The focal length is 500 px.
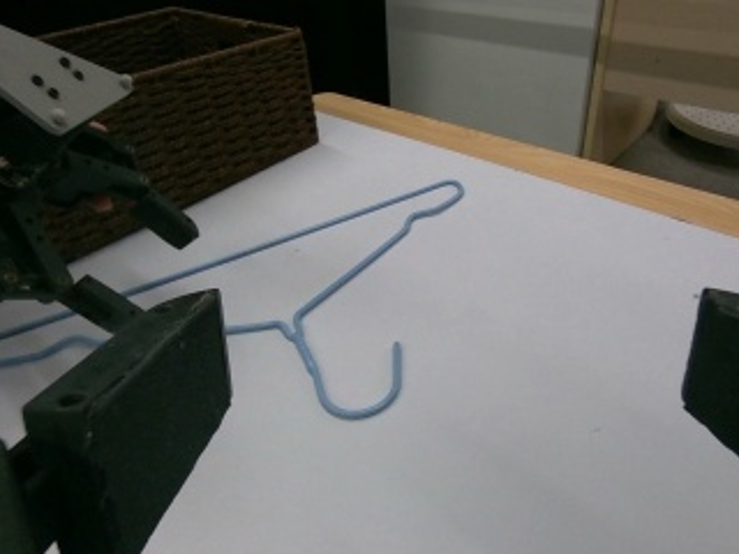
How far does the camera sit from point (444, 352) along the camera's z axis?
30.7cm

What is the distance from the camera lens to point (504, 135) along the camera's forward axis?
5.192 ft

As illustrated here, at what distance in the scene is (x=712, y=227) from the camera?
15.44 inches

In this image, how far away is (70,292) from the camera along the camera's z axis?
28.2 cm

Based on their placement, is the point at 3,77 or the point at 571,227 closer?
the point at 3,77

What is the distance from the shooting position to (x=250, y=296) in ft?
1.220

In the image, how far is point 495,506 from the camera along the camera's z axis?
0.749ft

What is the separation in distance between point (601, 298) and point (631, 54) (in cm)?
125.7

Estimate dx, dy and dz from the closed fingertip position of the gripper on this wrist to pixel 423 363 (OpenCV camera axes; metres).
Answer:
(0.015, 0.044, 0.190)

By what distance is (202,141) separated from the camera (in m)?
0.473

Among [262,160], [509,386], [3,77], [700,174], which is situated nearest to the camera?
[3,77]

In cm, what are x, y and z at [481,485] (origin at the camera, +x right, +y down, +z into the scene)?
(5.4, 10.1, 23.7)

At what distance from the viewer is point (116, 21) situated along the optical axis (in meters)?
0.615

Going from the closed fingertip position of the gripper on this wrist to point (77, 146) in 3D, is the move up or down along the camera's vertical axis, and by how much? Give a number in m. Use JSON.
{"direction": "up", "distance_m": 0.082}

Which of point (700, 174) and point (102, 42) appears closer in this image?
point (102, 42)

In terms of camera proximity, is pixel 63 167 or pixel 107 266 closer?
pixel 63 167

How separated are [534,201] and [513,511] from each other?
0.278 meters

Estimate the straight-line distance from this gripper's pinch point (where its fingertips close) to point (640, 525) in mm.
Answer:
176

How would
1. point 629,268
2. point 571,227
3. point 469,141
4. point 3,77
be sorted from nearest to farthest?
point 3,77
point 629,268
point 571,227
point 469,141

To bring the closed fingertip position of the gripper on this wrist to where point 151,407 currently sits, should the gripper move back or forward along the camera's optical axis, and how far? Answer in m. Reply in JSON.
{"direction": "back", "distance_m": 0.044}

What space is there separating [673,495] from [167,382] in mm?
241

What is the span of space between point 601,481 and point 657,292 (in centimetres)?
15.3

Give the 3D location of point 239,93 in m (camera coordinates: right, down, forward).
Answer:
(-0.122, -0.173, 0.483)

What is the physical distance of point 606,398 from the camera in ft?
0.870

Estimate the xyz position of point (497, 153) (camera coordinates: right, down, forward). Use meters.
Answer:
(0.141, -0.135, 0.537)

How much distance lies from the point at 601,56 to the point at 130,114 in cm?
130.2

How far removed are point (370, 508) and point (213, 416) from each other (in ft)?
0.584
